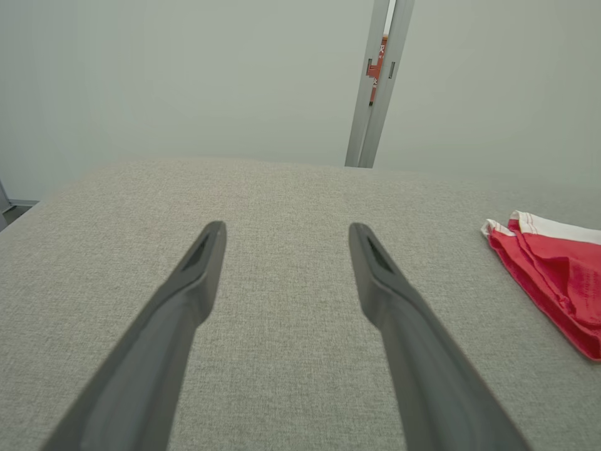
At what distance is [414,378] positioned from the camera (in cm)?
6.3

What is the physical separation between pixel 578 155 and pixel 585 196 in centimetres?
46.3

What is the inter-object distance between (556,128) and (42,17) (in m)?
1.230

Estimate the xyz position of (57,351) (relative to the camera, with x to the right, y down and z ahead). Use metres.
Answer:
(-0.160, 0.084, 0.188)

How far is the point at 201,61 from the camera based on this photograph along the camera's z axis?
653mm

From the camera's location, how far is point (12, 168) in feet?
2.493

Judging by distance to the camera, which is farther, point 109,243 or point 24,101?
point 24,101

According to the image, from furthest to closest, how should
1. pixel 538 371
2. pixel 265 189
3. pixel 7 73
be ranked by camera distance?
pixel 7 73, pixel 265 189, pixel 538 371

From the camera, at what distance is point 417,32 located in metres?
0.647

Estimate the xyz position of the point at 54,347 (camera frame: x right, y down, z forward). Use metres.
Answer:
(-0.165, 0.082, 0.190)

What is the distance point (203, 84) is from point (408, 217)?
1.869 ft

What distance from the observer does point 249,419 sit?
0.177 meters

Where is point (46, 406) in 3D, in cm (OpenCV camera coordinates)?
(-14.6, 10.5, 16.2)

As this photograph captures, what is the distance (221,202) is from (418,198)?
25.0 cm

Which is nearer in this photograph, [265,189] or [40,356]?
[40,356]

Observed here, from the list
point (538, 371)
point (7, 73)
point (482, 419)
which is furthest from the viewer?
point (7, 73)

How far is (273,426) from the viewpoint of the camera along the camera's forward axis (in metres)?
0.176

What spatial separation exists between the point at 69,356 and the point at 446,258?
0.316 metres

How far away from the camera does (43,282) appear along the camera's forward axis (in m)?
0.232

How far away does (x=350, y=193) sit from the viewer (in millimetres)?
395

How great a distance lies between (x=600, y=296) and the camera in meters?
0.238

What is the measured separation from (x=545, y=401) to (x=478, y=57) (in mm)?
719
